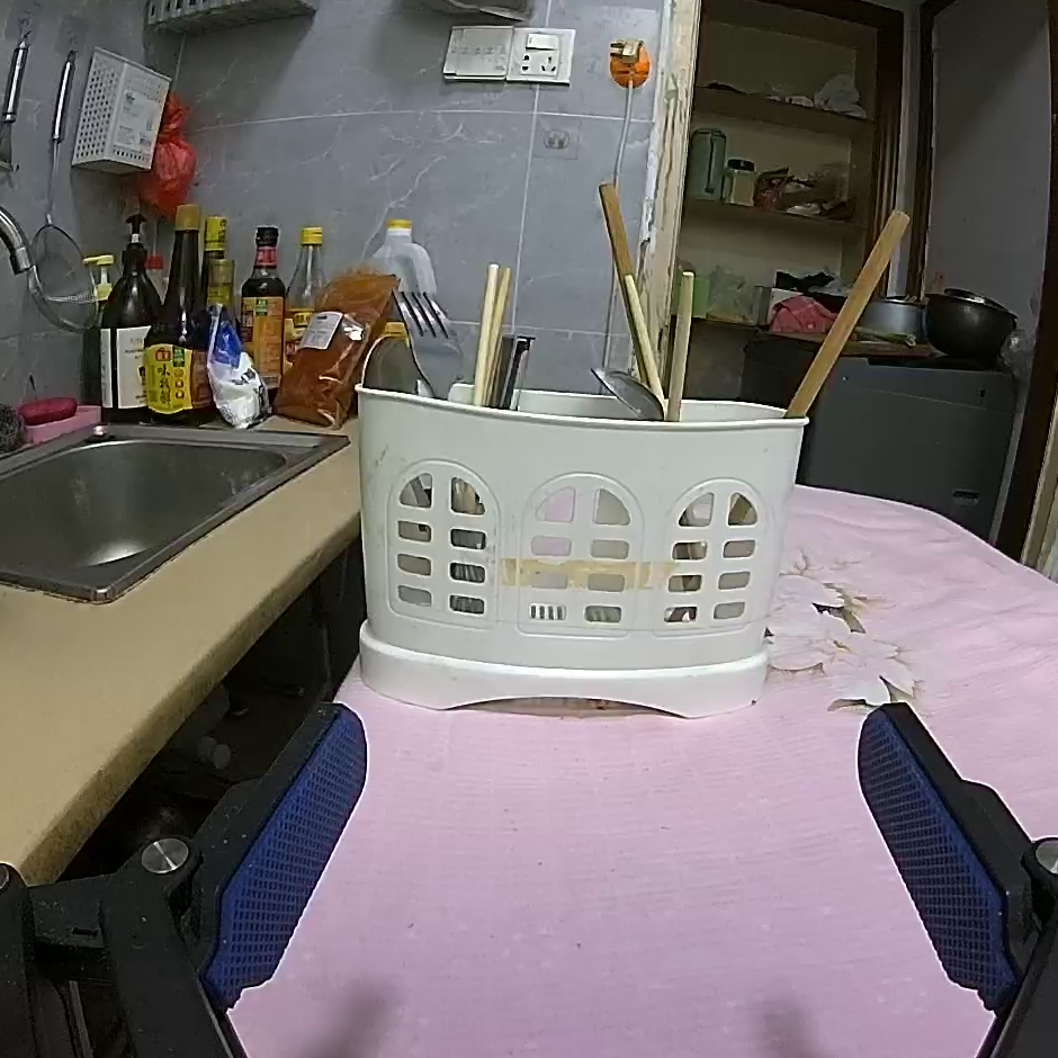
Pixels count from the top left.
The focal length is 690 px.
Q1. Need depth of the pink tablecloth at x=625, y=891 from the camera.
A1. Its depth is about 18.5 centimetres.

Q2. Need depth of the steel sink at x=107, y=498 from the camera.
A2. Its depth is about 64.2 centimetres.

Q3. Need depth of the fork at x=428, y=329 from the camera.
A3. Its depth is about 81.0 centimetres.

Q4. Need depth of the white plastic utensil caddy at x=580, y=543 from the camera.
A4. Its depth is about 26.0 centimetres.

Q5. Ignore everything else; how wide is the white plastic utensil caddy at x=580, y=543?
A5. That'd be about 17.2 centimetres.

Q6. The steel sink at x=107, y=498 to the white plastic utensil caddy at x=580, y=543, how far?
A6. 67.8 centimetres

